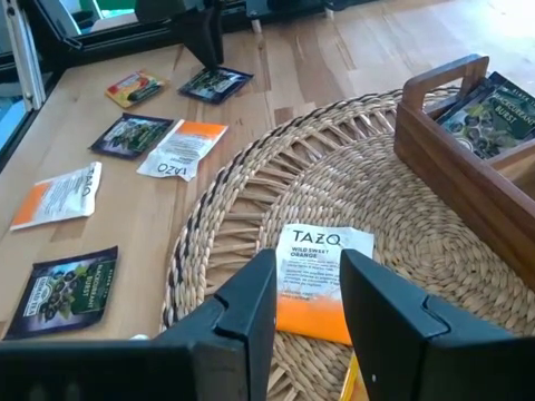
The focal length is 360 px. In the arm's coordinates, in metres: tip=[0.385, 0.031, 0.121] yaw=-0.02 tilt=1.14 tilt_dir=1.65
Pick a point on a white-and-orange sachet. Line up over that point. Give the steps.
White-and-orange sachet: pixel (320, 274)
Spot straight below the gripper: (347, 387)
Offset right in the image ~ -0.008 m
Offset up in the image ~ 0.068 m
Image right, in the arm's axes = (cos(yaw), sin(yaw)) = (cos(-0.02), sin(-0.02)) = (1.000, -0.020)
Image up, in the arm's axes = (-sin(yaw), cos(yaw)) = (0.020, 1.000)
Move = offset right * image right + offset up * image up = -0.008 * (1.000, -0.020) + 0.068 * (0.020, 1.000) = (-0.007, 0.068) m
Goal = tip + move = (0.385, 0.031) + (-0.007, 0.068) = (0.378, 0.099) m
Distance to move = sqrt((-0.007)**2 + 0.068**2) = 0.068 m
Lined up to begin with (within 0.02 m)? 0.068 >= 0.02, so no
